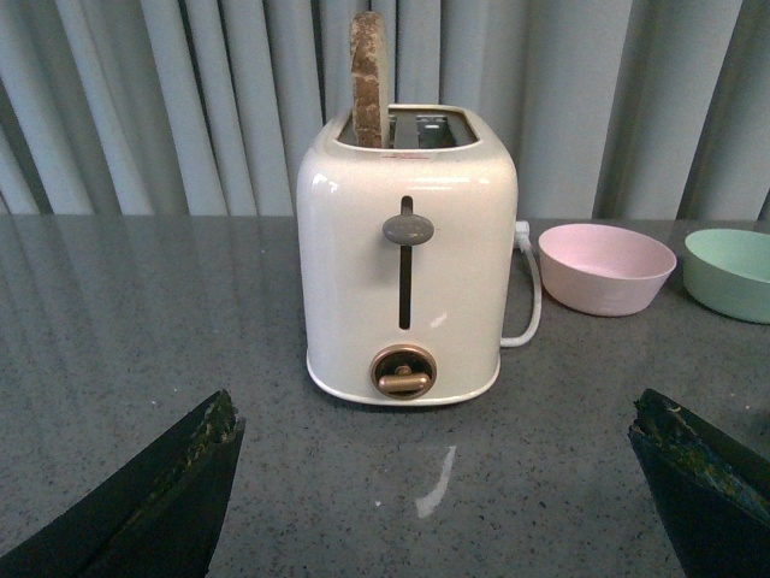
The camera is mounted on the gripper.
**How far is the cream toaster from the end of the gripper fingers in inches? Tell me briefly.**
Distance from the fingertips to the cream toaster: 5.4 inches.

